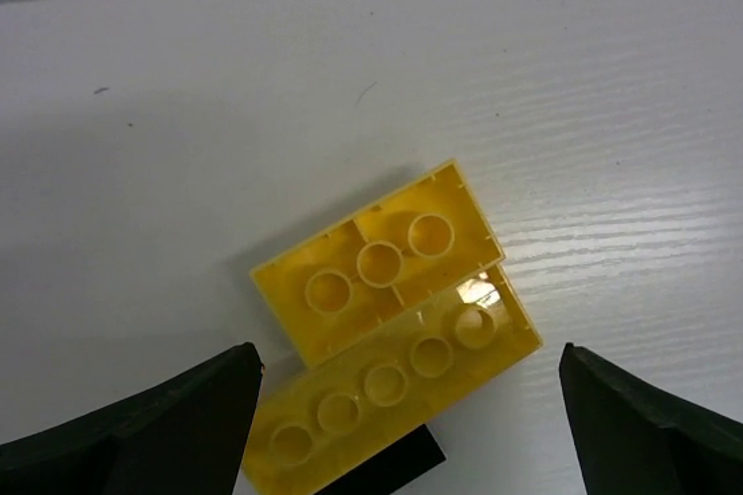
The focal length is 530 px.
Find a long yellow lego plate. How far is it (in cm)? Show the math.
Location: (350, 407)
Endpoints: (245, 473), (517, 299)
Apparent size = √((517 - 245)² + (473 - 299)²) = 323 px
True size ≈ 9.4 cm
Distance = focal length × true size / apparent size = 530 × 9.4 / 323 = 15.4 cm
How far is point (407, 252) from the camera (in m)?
0.147
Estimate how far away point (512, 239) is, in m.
0.171
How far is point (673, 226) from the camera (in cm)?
17.7
